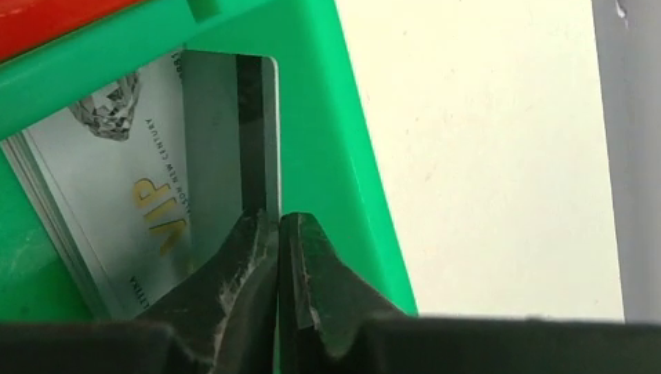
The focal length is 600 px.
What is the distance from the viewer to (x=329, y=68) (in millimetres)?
142

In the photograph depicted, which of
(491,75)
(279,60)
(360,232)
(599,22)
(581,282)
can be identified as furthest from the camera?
(581,282)

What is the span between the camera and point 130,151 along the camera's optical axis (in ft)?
0.571

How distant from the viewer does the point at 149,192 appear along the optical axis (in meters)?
0.182

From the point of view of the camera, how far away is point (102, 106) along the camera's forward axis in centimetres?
16.5

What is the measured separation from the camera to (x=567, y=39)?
384 millimetres

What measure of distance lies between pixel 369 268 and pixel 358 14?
0.126m

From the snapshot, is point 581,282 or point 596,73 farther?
point 581,282

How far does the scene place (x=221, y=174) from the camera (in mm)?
167

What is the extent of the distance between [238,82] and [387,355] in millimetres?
125

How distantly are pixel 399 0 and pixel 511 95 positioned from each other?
11.3 cm

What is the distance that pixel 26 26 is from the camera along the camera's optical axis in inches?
3.72

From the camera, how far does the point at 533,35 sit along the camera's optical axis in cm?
35.3

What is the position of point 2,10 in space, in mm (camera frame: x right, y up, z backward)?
(-54, 29, -91)

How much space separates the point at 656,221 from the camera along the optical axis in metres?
0.503

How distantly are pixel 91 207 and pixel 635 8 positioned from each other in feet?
1.303

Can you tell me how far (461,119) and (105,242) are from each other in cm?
20.6

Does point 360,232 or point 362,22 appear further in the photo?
point 362,22

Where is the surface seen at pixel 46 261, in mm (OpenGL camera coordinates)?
(-87, -23, -178)

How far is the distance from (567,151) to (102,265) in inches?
13.05

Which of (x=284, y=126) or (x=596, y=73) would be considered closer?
(x=284, y=126)

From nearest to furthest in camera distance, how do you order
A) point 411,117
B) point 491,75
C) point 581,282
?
1. point 411,117
2. point 491,75
3. point 581,282

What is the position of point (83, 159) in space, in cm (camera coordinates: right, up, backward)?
(-7.1, 0.8, -16.5)
